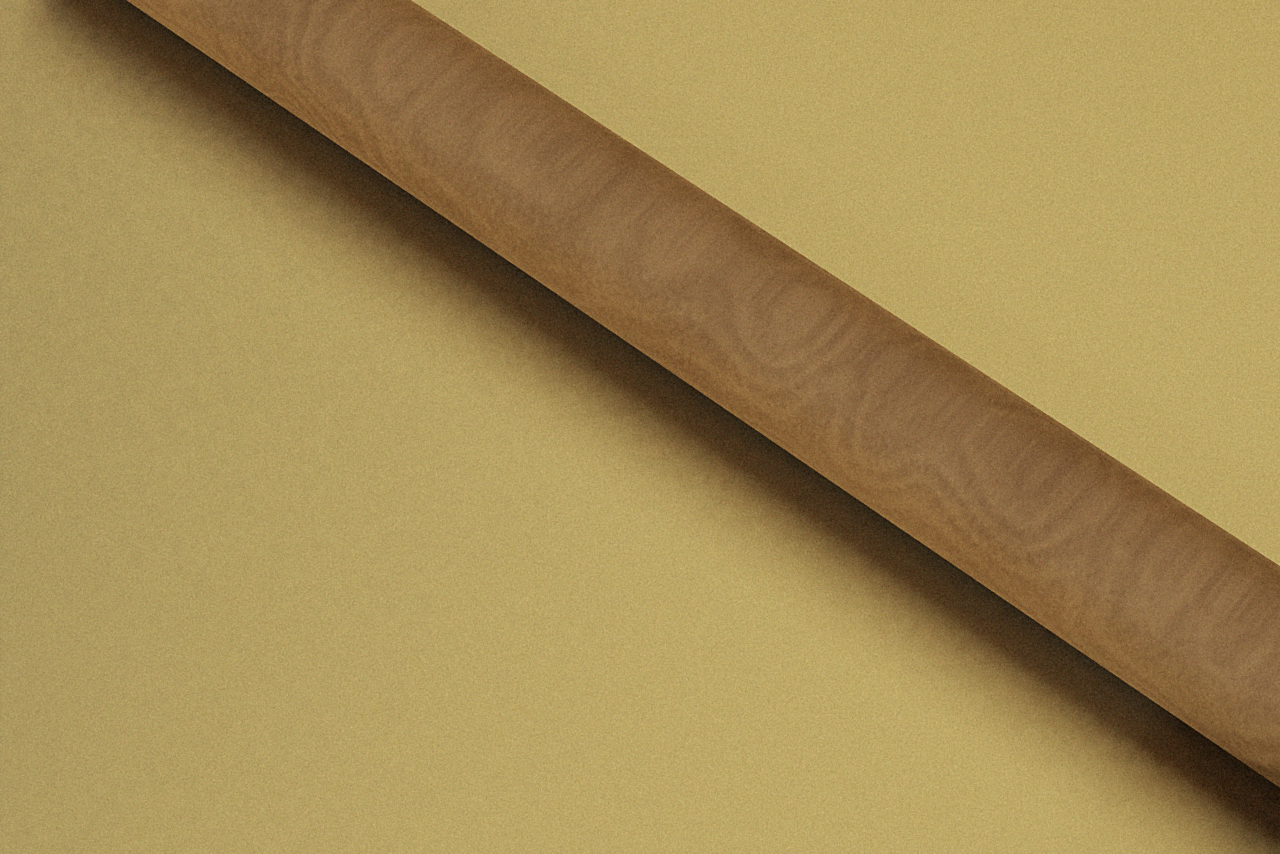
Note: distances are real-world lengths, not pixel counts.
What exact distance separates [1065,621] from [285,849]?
111 millimetres

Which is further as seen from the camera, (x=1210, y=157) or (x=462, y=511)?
(x=1210, y=157)

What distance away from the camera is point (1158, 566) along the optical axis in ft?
1.172

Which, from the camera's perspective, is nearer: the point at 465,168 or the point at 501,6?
the point at 465,168

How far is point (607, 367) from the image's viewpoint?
404 mm

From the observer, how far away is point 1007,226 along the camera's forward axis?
1.368ft

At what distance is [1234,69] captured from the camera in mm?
433

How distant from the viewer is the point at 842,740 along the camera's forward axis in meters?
0.372

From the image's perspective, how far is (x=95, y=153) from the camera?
42.4 centimetres

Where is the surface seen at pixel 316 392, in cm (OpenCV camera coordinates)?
(-4.9, -0.5, 40.1)

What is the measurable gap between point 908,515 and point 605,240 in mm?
60

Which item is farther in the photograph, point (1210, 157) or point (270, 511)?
point (1210, 157)

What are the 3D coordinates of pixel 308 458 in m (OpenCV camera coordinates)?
(-0.049, 0.005, 0.395)

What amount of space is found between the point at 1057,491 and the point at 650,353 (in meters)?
0.066

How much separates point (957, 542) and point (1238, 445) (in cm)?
5.4

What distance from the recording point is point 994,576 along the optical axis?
369 mm

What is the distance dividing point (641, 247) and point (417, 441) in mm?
45

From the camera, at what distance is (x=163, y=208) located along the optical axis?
419 mm

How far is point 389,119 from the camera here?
15.81 inches

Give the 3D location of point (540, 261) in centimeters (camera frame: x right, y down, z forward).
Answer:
(-1.5, -2.4, 39.5)

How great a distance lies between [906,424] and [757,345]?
0.025m
